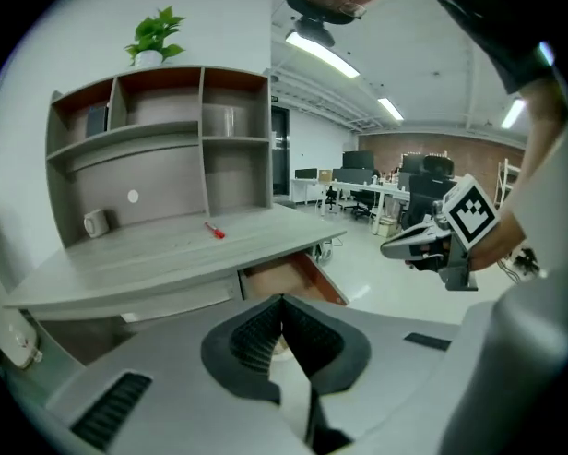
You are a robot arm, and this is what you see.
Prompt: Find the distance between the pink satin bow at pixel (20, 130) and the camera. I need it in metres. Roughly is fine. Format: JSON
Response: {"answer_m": null}

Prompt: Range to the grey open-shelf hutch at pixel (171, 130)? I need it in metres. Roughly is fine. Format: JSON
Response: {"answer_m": 0.3}

